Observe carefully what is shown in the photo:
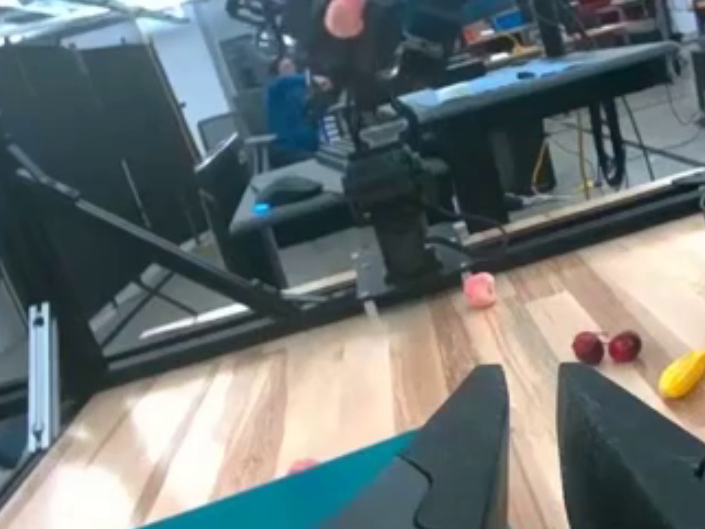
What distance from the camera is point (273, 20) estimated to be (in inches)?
23.24

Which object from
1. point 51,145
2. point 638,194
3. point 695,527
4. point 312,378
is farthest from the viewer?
point 51,145

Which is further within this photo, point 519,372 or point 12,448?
point 12,448

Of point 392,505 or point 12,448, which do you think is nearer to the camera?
point 392,505

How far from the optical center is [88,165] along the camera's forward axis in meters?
3.766

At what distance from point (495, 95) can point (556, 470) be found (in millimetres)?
823

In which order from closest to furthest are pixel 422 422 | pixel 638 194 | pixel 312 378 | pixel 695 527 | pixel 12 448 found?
1. pixel 695 527
2. pixel 422 422
3. pixel 312 378
4. pixel 12 448
5. pixel 638 194

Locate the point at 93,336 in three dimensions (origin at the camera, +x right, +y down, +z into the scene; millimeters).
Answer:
(-261, 75, 779)

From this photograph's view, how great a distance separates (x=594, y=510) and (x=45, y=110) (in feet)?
12.919

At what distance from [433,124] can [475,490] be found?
1.100m

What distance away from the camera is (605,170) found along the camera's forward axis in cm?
156.7

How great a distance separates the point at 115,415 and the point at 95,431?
0.025m

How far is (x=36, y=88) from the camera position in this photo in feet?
12.014

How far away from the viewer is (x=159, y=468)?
576 mm

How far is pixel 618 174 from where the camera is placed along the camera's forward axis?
1.531m

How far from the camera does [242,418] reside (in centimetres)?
61.4

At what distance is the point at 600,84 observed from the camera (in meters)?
1.146

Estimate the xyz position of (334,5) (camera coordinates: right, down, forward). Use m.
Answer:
(-0.011, -0.199, 0.556)

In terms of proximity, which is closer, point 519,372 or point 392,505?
point 392,505

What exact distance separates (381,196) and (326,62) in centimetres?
18.5

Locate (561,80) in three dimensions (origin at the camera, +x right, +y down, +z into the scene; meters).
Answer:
(0.342, -0.301, 1.125)

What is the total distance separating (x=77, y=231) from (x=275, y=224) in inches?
14.59

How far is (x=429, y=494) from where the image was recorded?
0.065 m
